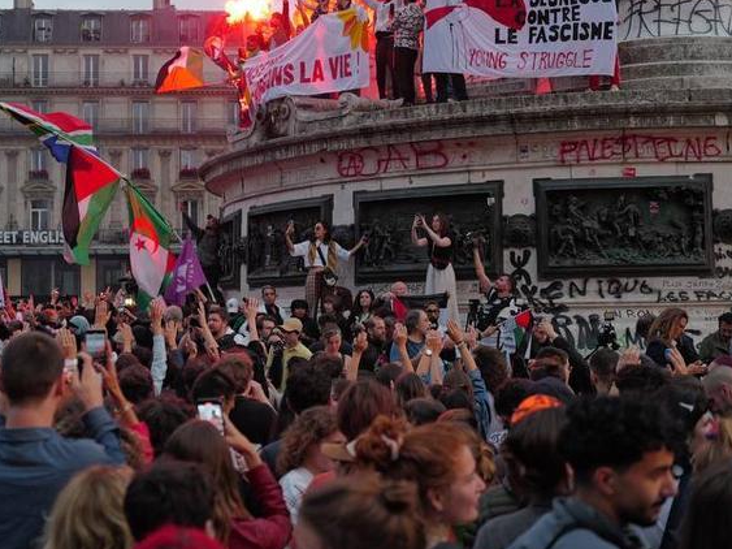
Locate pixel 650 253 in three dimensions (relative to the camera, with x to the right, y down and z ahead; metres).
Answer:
(4.21, -0.32, 20.21)

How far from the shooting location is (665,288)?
20.1 meters

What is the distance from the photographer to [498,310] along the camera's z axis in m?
18.5

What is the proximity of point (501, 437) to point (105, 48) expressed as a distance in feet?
235

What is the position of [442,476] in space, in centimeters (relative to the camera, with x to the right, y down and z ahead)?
(28, 74, 498)

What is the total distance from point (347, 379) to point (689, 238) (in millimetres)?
12168

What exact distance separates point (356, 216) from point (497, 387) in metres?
12.0

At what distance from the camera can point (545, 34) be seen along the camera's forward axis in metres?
20.6

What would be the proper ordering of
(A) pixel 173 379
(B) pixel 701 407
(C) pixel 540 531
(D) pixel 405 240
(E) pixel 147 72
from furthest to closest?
(E) pixel 147 72
(D) pixel 405 240
(A) pixel 173 379
(B) pixel 701 407
(C) pixel 540 531

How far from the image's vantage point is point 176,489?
443 centimetres

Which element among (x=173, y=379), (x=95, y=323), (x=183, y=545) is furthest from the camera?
(x=95, y=323)

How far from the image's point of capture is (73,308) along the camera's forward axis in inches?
1032

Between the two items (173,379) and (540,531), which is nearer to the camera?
(540,531)

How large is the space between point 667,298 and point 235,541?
15.4 metres

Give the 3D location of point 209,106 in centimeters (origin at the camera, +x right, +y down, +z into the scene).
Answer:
(-904, -976, 7701)

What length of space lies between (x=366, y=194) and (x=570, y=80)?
3.82 metres

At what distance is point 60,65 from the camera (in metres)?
76.9

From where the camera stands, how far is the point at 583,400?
15.5 feet

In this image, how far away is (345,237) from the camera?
2191 centimetres

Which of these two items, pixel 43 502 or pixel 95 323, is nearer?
pixel 43 502

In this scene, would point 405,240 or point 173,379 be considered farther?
point 405,240

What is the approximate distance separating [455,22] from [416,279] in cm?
403

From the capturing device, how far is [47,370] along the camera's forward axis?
210 inches
